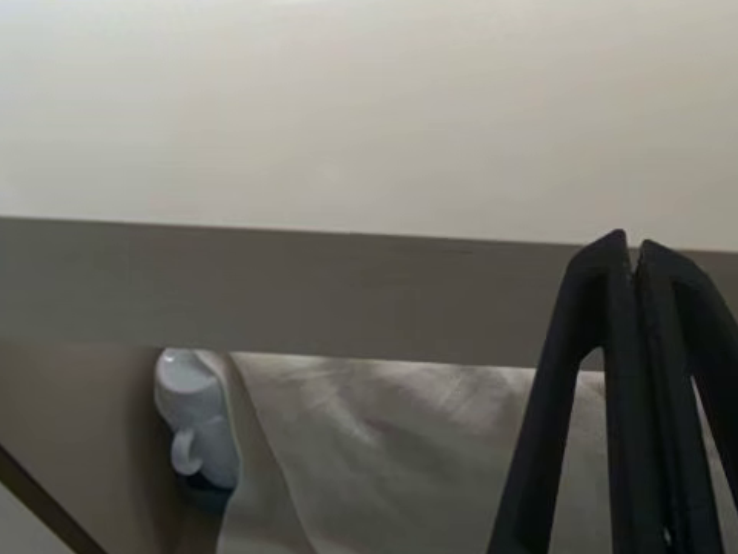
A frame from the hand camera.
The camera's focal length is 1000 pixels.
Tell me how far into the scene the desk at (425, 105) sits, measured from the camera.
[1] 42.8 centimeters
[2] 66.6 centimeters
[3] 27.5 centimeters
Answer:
1
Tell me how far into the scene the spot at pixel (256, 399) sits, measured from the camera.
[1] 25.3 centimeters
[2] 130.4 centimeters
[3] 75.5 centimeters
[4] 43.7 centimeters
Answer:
3
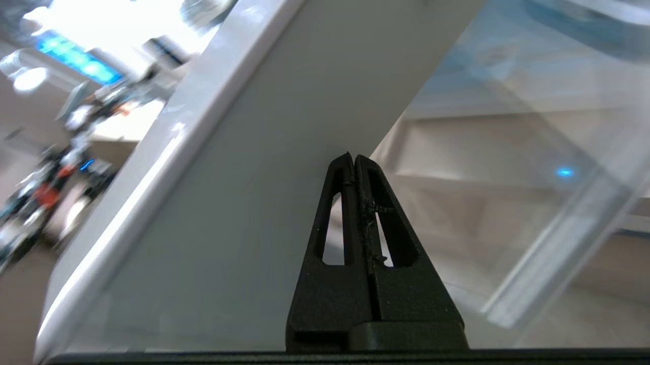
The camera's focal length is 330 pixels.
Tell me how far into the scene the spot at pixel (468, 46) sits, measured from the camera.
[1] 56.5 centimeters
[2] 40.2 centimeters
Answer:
1
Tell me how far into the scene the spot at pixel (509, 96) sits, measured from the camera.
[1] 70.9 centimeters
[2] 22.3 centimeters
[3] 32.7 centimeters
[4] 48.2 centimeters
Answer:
4
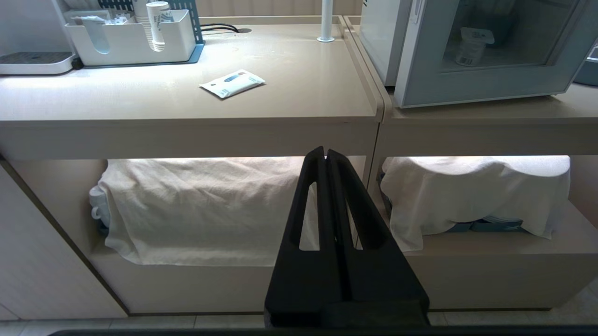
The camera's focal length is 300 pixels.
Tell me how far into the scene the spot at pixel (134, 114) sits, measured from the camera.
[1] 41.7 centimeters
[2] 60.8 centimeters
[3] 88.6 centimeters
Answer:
2
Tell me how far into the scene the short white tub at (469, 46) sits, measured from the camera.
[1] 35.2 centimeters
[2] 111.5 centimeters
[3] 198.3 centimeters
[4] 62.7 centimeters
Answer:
4
